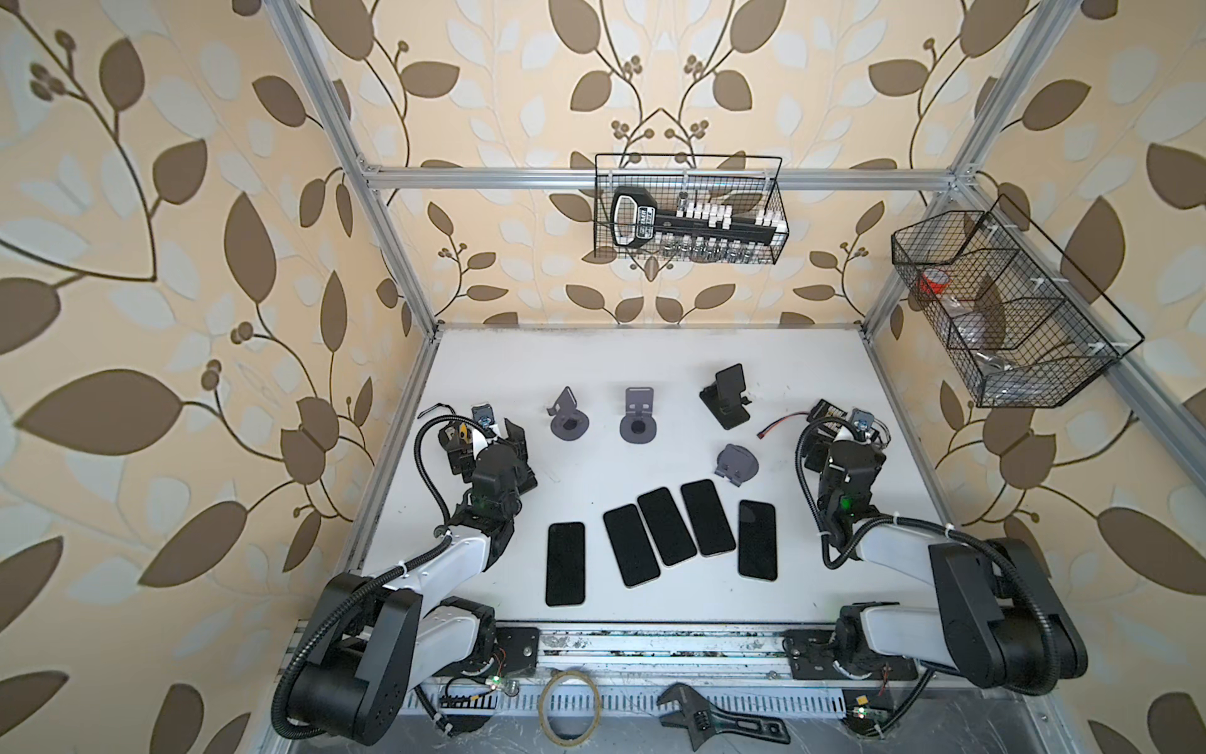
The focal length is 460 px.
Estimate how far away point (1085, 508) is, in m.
0.69
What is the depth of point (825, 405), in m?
1.05
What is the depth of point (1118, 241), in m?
0.64
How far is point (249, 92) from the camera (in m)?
0.69
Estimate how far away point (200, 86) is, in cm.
60.8
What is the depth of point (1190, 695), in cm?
55.5
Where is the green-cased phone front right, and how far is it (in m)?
(565, 543), 0.870 m
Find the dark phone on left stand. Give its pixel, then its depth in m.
(636, 557), 0.852 m
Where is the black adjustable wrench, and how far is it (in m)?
(696, 715), 0.692 m
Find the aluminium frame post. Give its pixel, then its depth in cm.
(307, 51), 76.7 cm
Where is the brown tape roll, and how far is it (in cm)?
(543, 704), 67.4 cm
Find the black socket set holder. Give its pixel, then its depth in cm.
(635, 216), 85.1 cm
